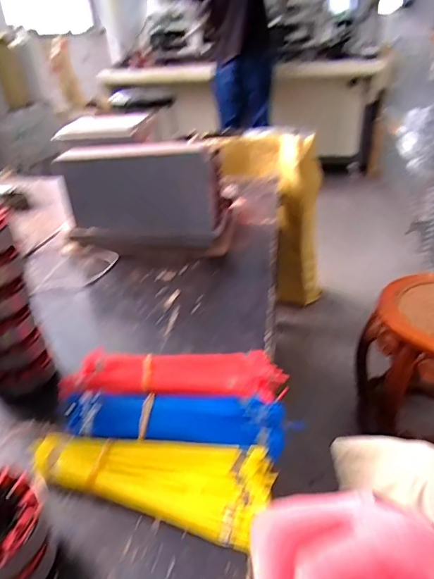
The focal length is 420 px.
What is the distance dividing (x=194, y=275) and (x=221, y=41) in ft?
7.015

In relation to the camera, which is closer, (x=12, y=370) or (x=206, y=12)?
(x=12, y=370)

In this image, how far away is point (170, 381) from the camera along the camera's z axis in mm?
511

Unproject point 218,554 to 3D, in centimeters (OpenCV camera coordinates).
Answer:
(0.2, 23.4, 37.2)

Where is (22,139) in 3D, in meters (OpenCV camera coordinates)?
(-0.995, -0.765, 2.151)

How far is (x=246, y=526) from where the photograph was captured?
1.246 feet

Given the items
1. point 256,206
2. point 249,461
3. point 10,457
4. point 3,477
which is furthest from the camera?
point 256,206

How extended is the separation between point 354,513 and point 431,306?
895 mm

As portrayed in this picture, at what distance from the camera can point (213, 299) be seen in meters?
0.719

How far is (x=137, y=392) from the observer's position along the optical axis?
0.508 m

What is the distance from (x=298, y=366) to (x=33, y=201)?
2.897ft

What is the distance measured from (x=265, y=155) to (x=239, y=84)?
1192mm

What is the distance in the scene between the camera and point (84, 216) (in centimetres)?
83.0

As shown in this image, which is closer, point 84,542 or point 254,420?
point 84,542

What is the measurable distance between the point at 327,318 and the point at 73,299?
101.6cm

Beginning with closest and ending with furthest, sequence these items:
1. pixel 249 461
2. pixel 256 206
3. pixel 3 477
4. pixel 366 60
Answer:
1. pixel 3 477
2. pixel 249 461
3. pixel 256 206
4. pixel 366 60

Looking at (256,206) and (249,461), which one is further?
(256,206)

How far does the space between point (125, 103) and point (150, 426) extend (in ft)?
5.984

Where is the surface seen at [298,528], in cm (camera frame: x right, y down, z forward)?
(3.0, 8.9, 15.7)

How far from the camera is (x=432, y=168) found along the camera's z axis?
67.01 inches

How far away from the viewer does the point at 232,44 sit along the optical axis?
95.06 inches

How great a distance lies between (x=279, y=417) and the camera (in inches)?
18.04

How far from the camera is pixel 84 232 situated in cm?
86.0
